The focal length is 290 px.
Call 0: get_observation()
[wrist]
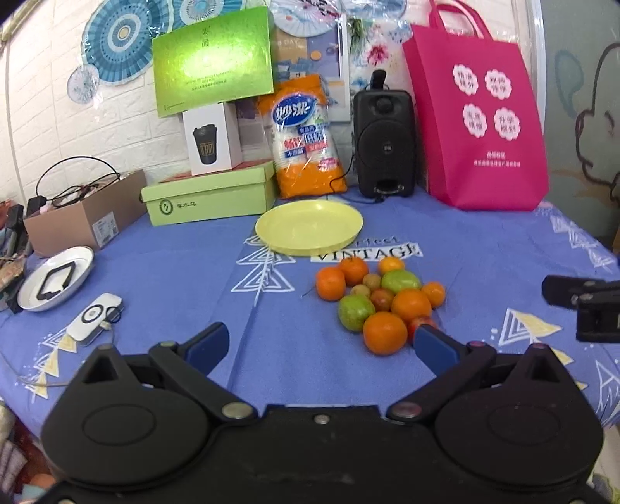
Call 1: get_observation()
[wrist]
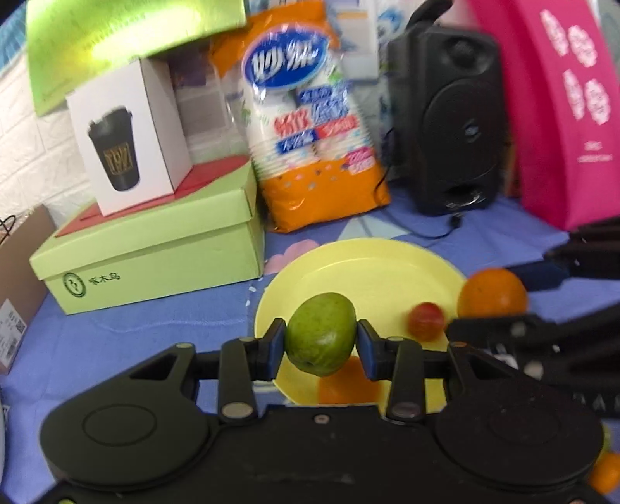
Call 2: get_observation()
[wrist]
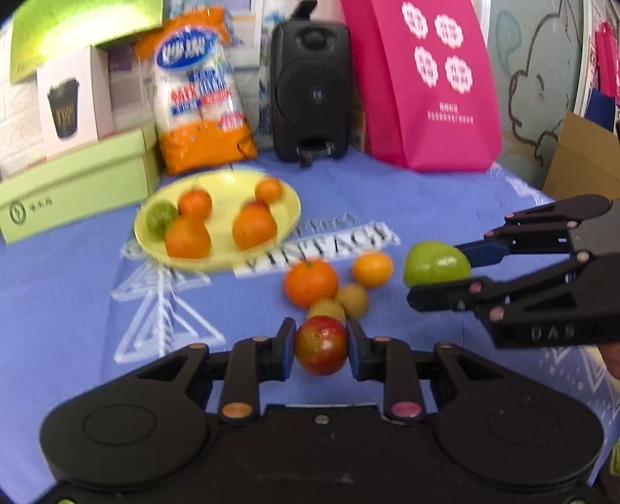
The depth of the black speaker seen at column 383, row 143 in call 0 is 56.9 cm.
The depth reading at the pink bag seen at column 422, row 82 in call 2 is 40.8 cm.
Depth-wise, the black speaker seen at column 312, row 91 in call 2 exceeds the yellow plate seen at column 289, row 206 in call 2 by 6.5 cm.
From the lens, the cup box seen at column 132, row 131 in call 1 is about 22.5 cm away.
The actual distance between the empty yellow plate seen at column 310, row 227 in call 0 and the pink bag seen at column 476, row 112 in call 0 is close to 45.4 cm.
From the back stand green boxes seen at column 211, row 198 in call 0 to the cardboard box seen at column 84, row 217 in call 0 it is 29.3 cm.
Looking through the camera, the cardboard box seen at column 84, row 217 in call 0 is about 45.9 cm away.
